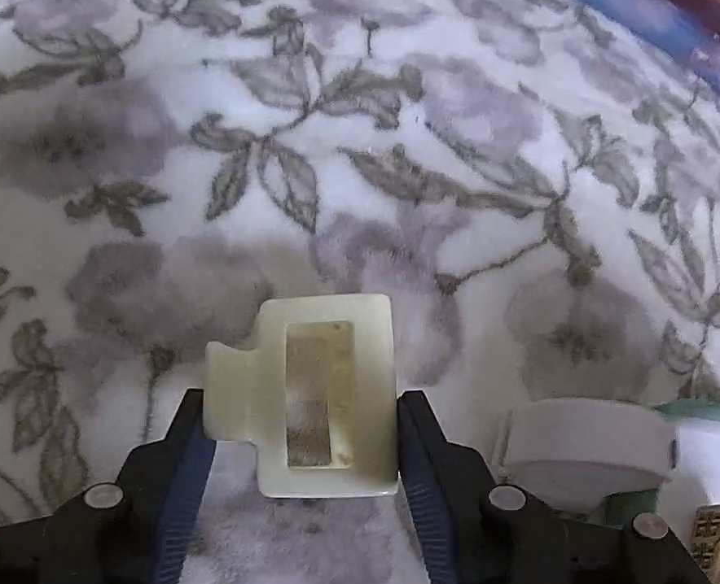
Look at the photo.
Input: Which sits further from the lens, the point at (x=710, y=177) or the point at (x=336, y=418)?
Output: The point at (x=710, y=177)
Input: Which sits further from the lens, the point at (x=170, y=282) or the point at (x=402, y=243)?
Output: The point at (x=402, y=243)
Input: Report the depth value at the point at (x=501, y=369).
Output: About 17.3 cm
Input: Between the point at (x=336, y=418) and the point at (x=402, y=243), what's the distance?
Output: About 8.2 cm
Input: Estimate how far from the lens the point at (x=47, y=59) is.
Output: About 17.3 cm
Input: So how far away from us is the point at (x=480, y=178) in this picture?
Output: About 19.8 cm
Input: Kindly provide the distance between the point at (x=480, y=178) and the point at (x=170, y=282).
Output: About 12.7 cm
